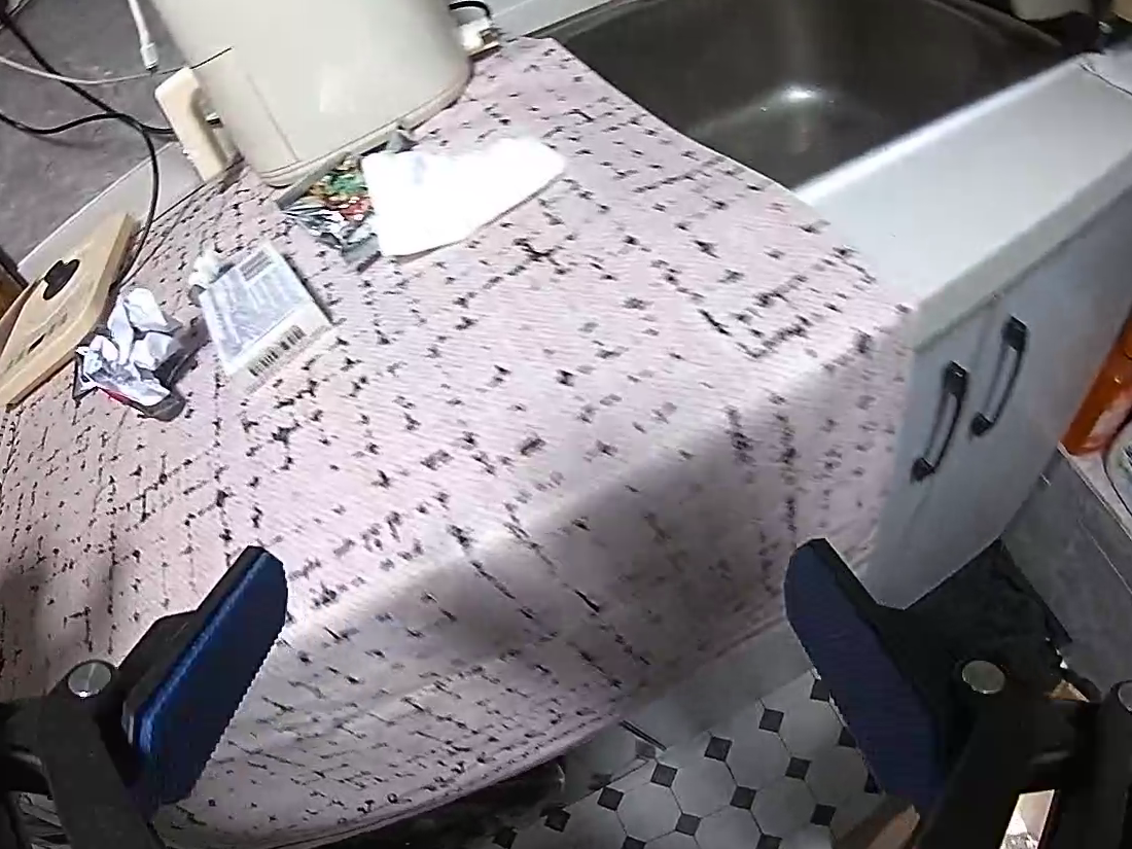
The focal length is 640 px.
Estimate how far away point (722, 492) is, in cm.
25.0
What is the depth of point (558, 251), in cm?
31.8
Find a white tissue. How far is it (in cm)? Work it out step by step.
Position in the image: (427, 197)
Edge pixels: (372, 206), (549, 182)
Apparent size = sqrt((549 - 372)^2 + (206 - 182)^2) = 179 px
Actual size ≈ 10.4 cm
Depth = focal length * actual size / apparent size = 640 * 10.4 / 179 = 37.2 cm
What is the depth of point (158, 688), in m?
0.067
